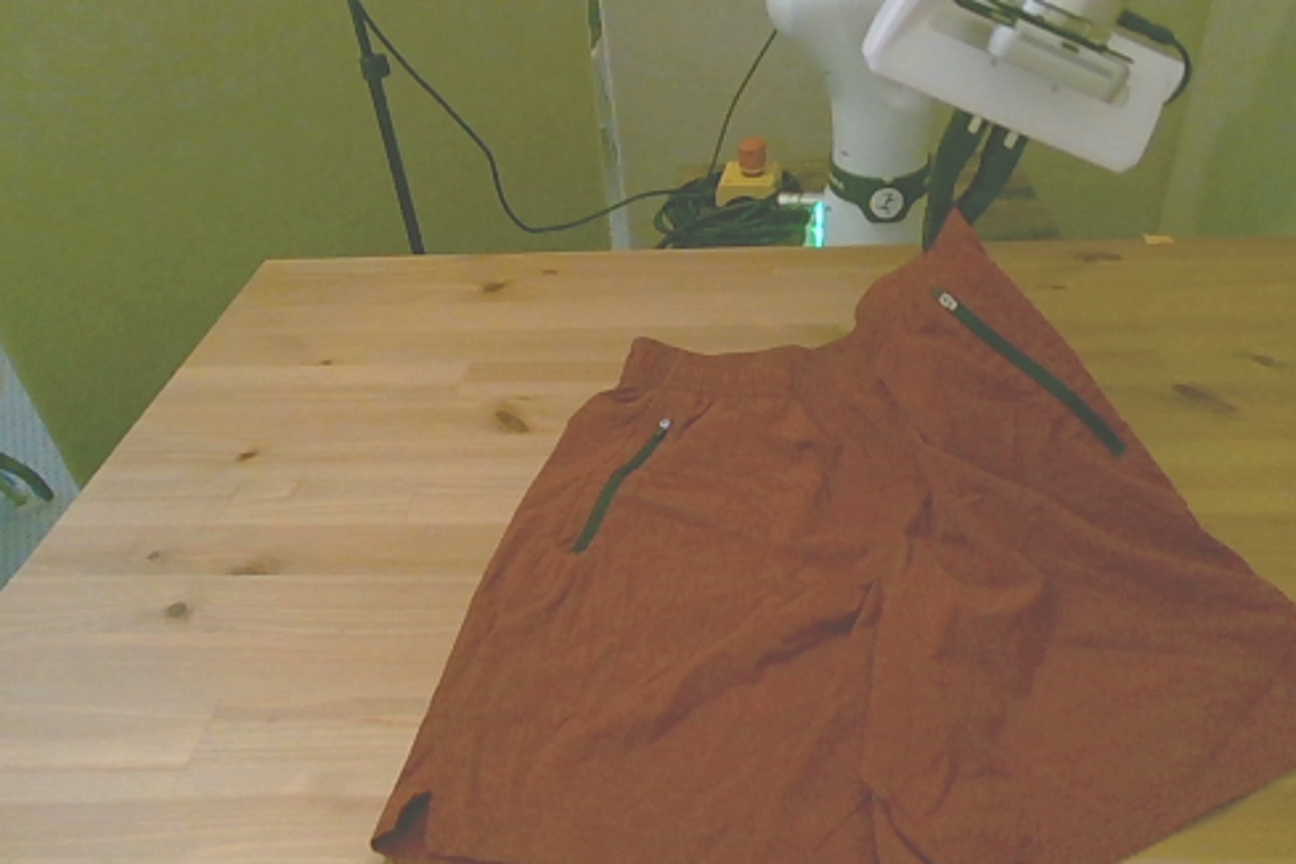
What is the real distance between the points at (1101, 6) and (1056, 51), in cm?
4.2
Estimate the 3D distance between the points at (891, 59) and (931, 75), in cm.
2.9
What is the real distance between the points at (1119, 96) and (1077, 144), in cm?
4.0
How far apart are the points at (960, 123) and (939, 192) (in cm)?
5.2
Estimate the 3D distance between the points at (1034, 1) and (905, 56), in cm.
8.5
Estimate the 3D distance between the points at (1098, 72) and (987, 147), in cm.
8.4
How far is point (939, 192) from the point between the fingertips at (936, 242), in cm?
3.8
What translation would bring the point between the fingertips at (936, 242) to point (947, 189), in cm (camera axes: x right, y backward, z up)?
0.2, 2.8, 3.4
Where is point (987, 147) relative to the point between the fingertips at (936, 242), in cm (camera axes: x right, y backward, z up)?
2.6, 4.0, 6.1
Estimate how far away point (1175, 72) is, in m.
0.688
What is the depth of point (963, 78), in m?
0.672
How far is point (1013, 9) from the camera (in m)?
0.654
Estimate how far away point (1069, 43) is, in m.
0.653
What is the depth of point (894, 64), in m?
0.667
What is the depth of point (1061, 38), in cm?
65.0
